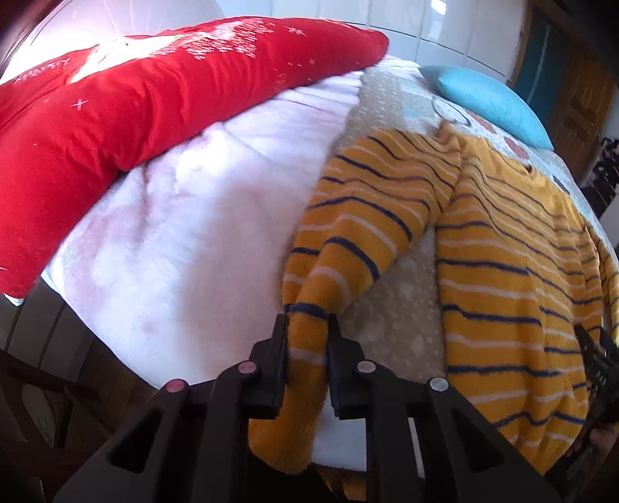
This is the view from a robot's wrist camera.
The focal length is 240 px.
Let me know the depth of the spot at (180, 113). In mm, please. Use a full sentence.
The distance from the camera to the spot at (180, 113) is 213 mm.
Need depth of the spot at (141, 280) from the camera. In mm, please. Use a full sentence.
The spot at (141, 280) lies at roughly 150 mm from the camera.
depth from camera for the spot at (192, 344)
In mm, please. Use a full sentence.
The spot at (192, 344) sits 131 mm from the camera.
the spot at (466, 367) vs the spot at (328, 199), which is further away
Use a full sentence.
Of the two, the spot at (466, 367) and the spot at (328, 199), the farther is the spot at (328, 199).
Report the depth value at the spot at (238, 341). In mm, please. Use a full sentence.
As far as I can tell, the spot at (238, 341) is 135 mm from the camera.
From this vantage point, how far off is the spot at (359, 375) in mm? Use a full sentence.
The spot at (359, 375) has a depth from the camera of 72 mm.
